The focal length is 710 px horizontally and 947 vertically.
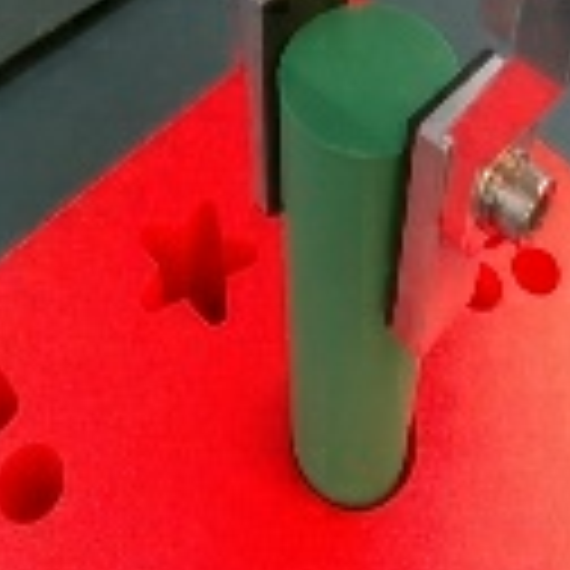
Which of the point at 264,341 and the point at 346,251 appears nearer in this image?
the point at 346,251

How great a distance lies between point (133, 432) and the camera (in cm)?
19.5

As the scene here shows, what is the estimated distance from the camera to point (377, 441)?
167 mm

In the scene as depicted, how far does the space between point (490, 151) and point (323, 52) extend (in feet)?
0.116

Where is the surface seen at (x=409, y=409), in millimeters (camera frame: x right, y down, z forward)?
(30, 23, 171)

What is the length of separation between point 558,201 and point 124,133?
18.5 centimetres

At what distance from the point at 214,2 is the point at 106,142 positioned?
0.085 meters

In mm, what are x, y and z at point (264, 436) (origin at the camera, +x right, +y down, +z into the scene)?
(-6, 31, 194)

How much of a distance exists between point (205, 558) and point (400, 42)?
105mm

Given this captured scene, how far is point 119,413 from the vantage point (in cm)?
19.8

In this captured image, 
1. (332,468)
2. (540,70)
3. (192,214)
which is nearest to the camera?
(540,70)

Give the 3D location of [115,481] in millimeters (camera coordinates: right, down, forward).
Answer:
(-45, 39, 188)

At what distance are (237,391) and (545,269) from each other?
0.105m

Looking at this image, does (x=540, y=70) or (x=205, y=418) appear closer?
(x=540, y=70)

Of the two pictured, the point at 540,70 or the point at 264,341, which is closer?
the point at 540,70

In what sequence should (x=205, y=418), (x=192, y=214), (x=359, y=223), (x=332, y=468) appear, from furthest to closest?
1. (x=192, y=214)
2. (x=205, y=418)
3. (x=332, y=468)
4. (x=359, y=223)

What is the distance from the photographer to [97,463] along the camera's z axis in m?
0.190

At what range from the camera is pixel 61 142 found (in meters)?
0.318

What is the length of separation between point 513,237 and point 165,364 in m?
0.119

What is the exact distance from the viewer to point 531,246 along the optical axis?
8.95 inches

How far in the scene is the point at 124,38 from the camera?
350mm

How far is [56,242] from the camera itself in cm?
22.7

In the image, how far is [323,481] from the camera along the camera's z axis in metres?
0.179
